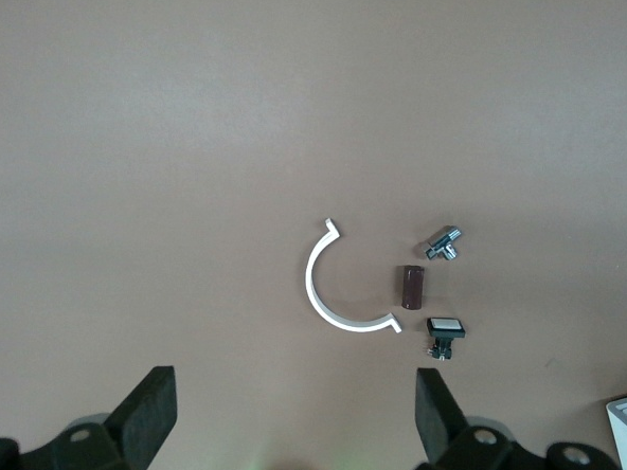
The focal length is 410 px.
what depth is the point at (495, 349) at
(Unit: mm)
630 millimetres.
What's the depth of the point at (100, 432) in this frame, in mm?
110 millimetres.
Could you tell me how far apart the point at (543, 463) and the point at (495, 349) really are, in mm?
590 millimetres.
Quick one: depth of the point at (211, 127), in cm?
59.6 centimetres.
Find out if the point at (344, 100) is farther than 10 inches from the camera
Yes.
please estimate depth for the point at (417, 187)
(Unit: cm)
59.2 centimetres.
